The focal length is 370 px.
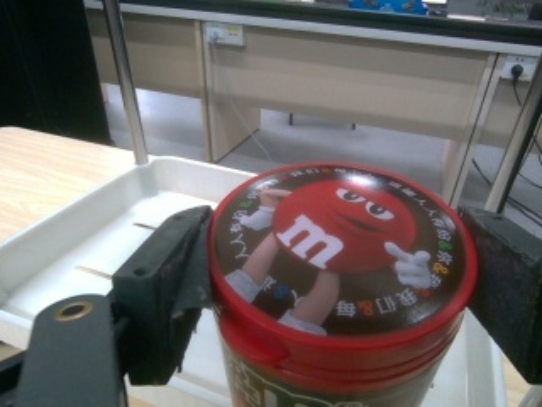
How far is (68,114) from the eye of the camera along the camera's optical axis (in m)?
1.51

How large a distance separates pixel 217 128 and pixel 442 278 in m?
1.90

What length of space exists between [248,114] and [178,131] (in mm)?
472

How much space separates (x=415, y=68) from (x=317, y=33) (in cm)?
40.7

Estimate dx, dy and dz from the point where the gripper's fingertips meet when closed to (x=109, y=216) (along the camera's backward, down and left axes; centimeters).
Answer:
(-22.6, 0.5, 16.0)

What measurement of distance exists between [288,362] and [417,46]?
1.46 metres

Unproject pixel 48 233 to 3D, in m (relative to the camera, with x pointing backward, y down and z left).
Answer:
(-0.286, 0.022, 0.165)

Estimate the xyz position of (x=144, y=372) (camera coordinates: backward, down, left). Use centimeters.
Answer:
(-7.1, 3.2, 2.4)

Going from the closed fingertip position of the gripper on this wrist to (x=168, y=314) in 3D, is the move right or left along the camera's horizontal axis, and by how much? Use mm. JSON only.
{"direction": "left", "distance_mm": 37}

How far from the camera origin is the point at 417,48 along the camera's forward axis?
4.234 ft

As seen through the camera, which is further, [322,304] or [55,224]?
[55,224]

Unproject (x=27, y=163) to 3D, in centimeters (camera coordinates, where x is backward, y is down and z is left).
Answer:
(-54.1, -5.6, 34.0)

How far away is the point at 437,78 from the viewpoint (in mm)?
1312

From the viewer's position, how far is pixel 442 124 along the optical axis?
1.38 m

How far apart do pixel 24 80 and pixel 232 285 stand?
1653 millimetres

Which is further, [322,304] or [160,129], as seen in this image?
[160,129]

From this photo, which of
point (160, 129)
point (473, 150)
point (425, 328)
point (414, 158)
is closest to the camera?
point (425, 328)

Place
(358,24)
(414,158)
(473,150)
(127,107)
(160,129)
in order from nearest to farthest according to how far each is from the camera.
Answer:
(127,107) → (358,24) → (473,150) → (414,158) → (160,129)

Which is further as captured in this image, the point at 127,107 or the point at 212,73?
the point at 212,73

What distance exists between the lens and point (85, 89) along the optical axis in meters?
1.40

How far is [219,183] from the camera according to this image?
1.194 feet

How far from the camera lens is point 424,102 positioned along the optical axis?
137.1 cm

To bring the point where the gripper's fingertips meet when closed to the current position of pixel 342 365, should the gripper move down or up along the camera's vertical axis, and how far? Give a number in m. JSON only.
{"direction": "down", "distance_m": 0.022}

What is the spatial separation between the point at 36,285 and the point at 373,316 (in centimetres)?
28.4

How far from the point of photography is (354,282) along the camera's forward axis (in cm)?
7.2

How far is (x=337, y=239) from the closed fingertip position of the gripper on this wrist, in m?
0.03

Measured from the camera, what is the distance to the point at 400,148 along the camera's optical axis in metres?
2.13
